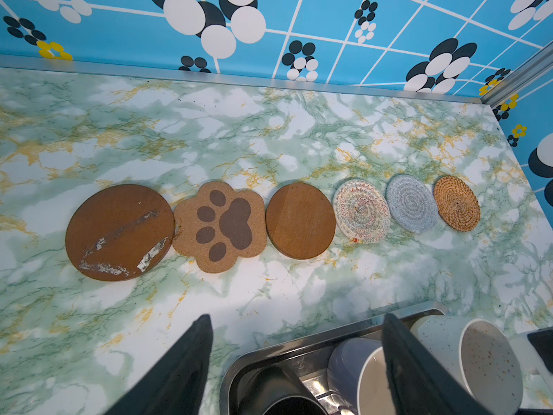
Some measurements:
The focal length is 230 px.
If the gripper slid straight sideways into the speckled cream cup, which side of the speckled cream cup, as the camera sees it, would not take the hit, right or left?
Answer: Right.
A sideways reach starts at the scuffed brown disc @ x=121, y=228 and ends at the speckled cream cup. Which image direction is that, left or right?
Answer: Right.
To extend this photo's scene beyond the scuffed brown disc, continuing away from the gripper, should I add canvas on the right or left edge?
Answer: Left.
